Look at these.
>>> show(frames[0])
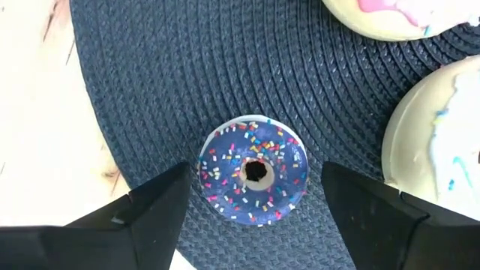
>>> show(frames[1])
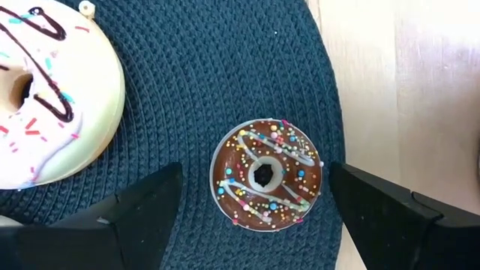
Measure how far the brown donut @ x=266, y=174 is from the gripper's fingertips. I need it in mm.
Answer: 6 mm.
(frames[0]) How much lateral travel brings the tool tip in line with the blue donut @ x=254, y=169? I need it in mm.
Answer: 3 mm to the left.
